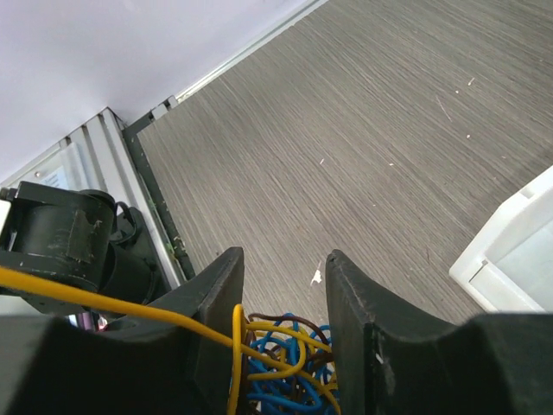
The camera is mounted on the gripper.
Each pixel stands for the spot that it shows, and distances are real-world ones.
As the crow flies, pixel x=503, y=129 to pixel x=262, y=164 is 23.5 cm.
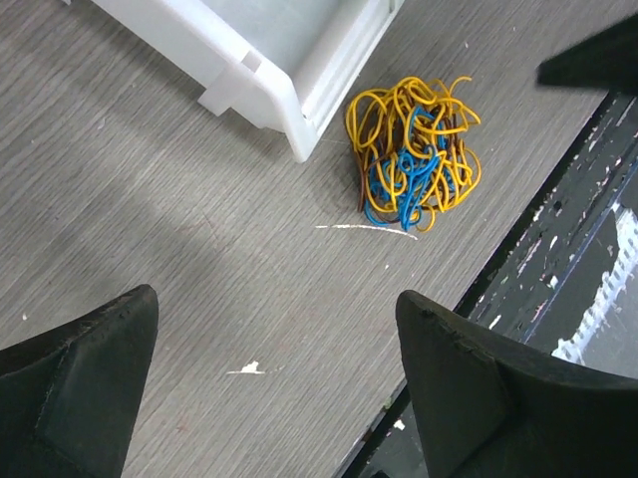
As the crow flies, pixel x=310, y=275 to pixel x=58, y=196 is 15.0 cm.
